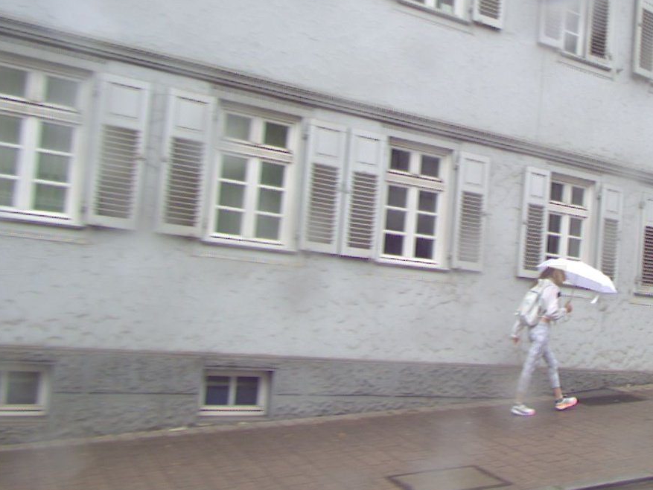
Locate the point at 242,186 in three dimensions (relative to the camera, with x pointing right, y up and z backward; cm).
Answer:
(-84, 59, -792)

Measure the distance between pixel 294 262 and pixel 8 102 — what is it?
9.69 feet

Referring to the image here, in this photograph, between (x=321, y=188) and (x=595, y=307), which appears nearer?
(x=321, y=188)

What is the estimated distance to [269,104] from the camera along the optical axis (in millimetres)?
7993

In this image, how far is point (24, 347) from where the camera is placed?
275 inches

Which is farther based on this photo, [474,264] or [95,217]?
[474,264]

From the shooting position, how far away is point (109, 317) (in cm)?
730

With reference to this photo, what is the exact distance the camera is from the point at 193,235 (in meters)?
7.61

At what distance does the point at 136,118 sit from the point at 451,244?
3.71 m

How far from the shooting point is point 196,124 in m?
7.60

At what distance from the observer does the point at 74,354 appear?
714 cm

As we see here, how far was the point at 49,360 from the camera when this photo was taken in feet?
23.4

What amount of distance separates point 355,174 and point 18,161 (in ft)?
10.7

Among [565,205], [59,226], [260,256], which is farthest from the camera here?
[565,205]

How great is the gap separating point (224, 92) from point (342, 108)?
1286mm

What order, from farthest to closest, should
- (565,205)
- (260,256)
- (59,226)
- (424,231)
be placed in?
(565,205)
(424,231)
(260,256)
(59,226)

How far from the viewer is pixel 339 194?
26.7ft

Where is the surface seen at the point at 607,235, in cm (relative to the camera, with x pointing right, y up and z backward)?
(388, 13, -968)

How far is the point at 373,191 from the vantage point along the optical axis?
8.32m

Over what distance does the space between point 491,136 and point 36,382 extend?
555cm

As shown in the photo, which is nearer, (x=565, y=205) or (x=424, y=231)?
(x=424, y=231)

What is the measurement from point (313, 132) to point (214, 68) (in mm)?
1162

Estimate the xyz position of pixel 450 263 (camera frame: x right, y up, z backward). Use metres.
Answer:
(1.51, -0.21, -8.74)
